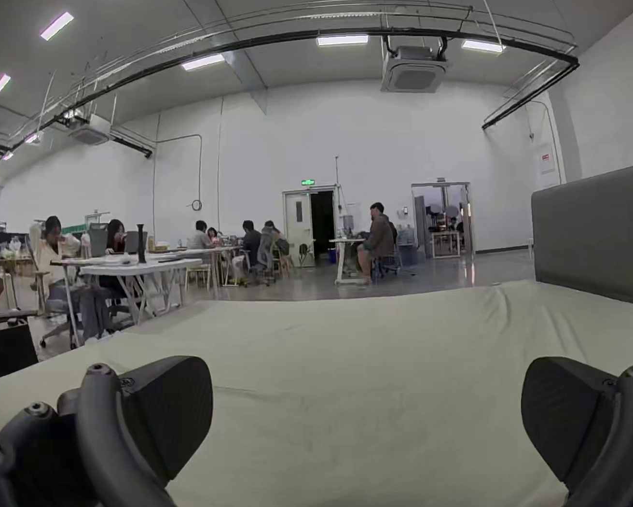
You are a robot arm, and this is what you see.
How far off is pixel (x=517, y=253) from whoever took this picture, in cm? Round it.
Somewhere near 616 centimetres.
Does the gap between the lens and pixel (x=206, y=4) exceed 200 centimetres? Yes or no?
yes
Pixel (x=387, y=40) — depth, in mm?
3227 millimetres or so.
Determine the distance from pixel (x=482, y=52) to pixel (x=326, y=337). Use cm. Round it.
That's roughly 783 centimetres.
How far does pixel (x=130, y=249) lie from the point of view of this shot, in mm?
Around 2457 millimetres.
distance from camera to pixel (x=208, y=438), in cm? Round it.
Pixel (x=208, y=438) sits about 41 centimetres away.
